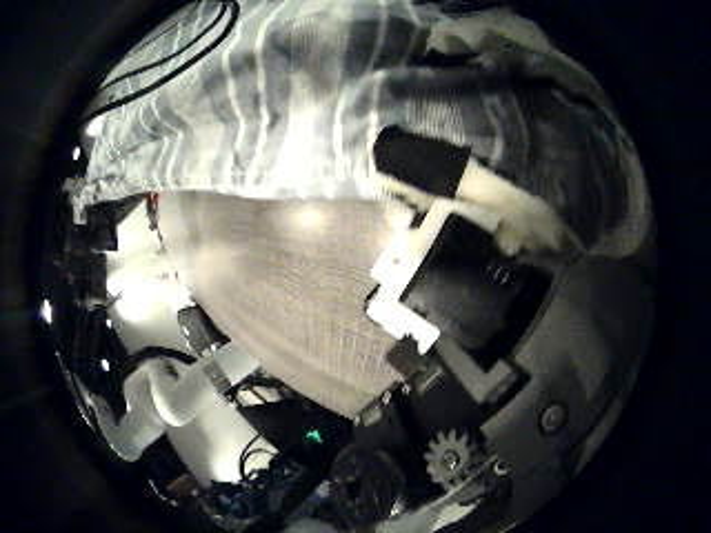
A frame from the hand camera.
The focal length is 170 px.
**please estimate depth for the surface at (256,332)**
Approx. 17.2 centimetres

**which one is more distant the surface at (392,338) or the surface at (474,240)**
The surface at (392,338)

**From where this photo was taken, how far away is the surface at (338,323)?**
Approx. 10.3 centimetres

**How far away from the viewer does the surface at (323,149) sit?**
Approx. 6.9 centimetres

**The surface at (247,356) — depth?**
Approx. 33.9 centimetres

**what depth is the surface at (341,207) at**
Approx. 8.0 centimetres

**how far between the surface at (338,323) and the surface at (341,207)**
Approx. 6.9 centimetres

